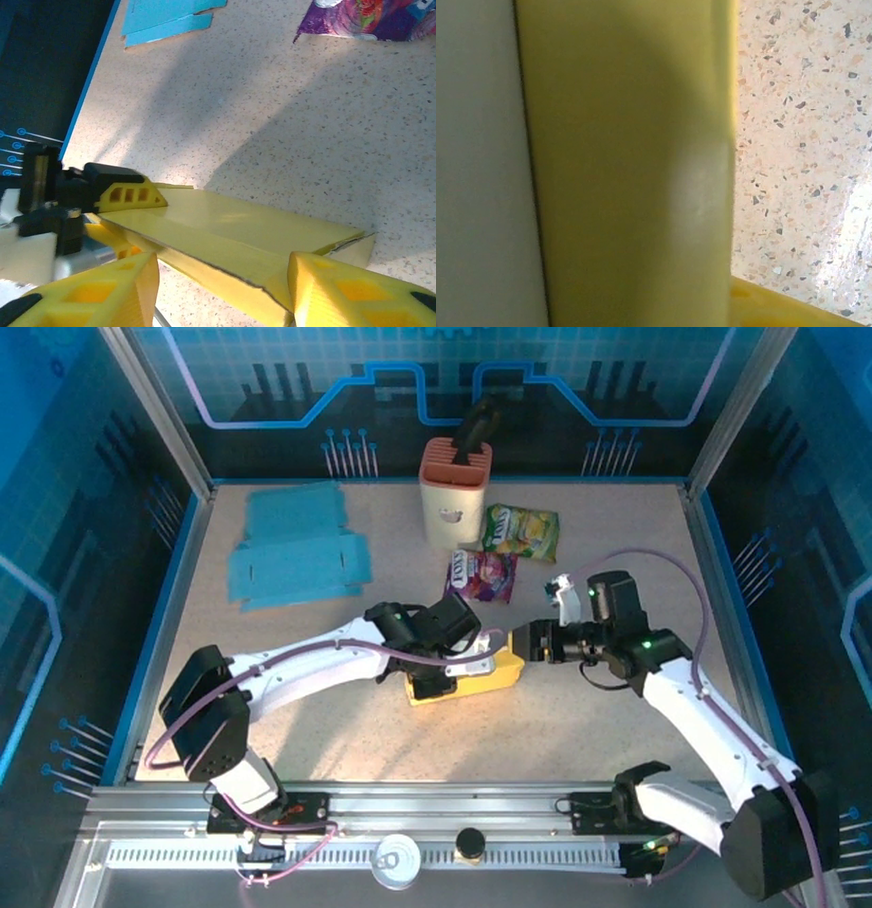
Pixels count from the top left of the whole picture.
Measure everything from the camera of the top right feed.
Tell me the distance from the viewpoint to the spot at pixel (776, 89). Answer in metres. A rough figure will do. 0.17
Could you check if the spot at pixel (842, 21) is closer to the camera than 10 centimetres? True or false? False
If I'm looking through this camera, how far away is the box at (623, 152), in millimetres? 53
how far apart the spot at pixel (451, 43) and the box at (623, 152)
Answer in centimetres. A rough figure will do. 2
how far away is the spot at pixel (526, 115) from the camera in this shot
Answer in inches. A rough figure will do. 2
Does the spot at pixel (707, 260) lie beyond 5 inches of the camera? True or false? False
